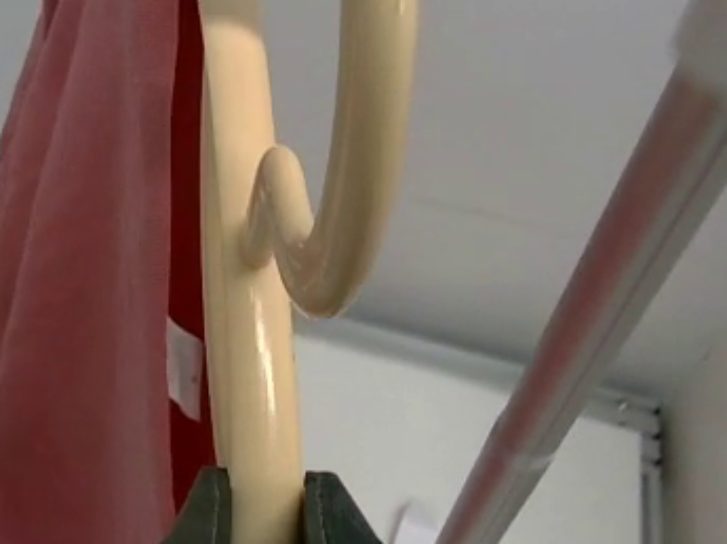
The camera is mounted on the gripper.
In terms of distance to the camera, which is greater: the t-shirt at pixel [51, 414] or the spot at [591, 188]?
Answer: the spot at [591, 188]
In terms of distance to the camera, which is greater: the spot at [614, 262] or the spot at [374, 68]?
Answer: the spot at [614, 262]
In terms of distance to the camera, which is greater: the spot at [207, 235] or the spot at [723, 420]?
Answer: the spot at [723, 420]
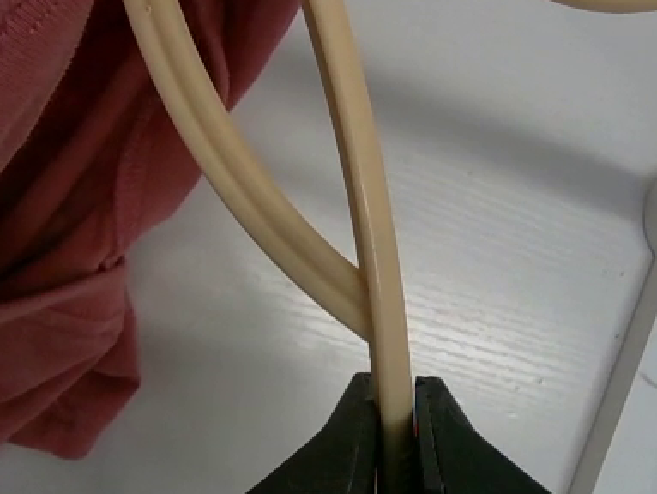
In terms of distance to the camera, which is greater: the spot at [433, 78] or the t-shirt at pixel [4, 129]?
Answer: the spot at [433, 78]
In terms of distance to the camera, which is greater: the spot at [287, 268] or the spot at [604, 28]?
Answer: the spot at [604, 28]
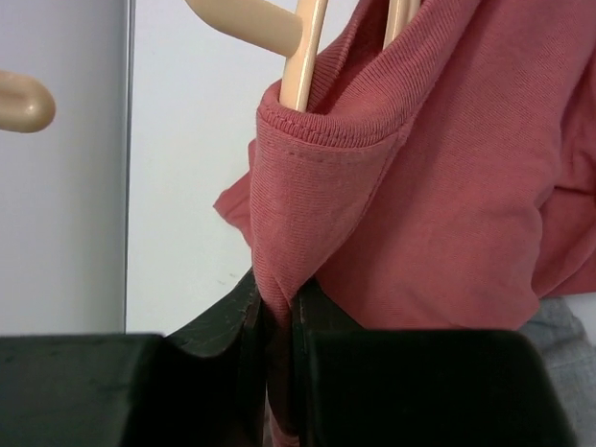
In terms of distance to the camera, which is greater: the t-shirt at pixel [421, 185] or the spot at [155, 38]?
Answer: the spot at [155, 38]
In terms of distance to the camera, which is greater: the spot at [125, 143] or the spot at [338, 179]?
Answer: the spot at [125, 143]
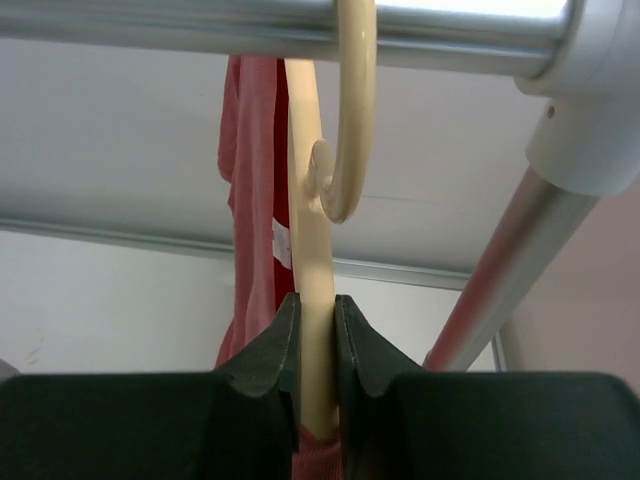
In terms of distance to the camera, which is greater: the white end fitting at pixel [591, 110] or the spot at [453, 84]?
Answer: the spot at [453, 84]
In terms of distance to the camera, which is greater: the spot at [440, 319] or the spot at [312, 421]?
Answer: the spot at [440, 319]
